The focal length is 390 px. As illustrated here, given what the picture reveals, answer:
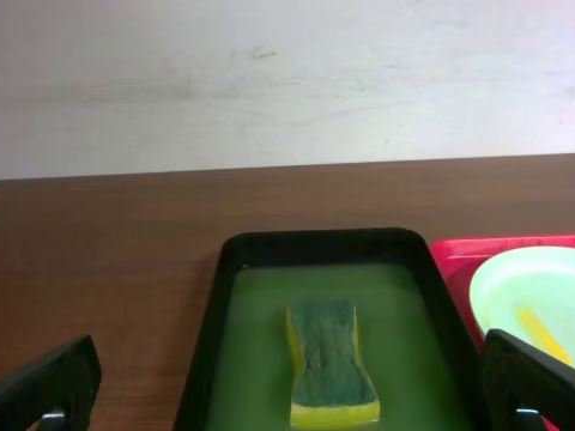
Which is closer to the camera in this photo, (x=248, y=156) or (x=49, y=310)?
(x=49, y=310)

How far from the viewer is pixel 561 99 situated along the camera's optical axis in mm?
570

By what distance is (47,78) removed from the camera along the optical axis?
566mm

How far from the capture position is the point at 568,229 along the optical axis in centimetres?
42.9

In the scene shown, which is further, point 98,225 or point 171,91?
point 171,91

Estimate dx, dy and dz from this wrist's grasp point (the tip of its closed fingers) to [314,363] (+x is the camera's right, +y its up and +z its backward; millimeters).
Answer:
(17, -65, -164)

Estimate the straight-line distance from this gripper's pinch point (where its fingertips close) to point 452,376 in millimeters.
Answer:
223

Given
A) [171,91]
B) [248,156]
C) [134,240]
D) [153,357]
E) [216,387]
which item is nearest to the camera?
[216,387]

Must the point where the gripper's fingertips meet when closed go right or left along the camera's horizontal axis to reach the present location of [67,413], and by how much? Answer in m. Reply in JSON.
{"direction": "left", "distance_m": 0.048}

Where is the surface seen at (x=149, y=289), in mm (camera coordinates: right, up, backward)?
(-134, -71, -377)

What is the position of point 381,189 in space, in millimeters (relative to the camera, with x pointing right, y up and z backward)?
(130, 36, -536)

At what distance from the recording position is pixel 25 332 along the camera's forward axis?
33.5 centimetres

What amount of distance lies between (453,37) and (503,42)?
7.2 cm

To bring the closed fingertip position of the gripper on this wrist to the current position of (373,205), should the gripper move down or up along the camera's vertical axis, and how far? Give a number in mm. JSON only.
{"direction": "up", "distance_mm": 47}

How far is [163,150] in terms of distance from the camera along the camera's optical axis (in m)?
0.619

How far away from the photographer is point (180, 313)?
347 millimetres

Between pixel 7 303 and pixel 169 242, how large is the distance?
0.161 metres

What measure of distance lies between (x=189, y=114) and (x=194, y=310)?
345mm

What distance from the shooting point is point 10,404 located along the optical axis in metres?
0.067

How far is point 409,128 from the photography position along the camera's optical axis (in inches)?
23.46

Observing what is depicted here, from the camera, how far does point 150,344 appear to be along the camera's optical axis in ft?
1.040

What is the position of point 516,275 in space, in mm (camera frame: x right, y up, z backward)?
(215, -57, -358)

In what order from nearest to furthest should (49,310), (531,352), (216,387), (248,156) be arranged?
(531,352) → (216,387) → (49,310) → (248,156)

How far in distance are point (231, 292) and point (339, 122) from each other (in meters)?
0.342

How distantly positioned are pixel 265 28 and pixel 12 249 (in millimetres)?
419

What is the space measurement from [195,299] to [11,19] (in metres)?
0.480

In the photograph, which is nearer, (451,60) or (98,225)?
(98,225)
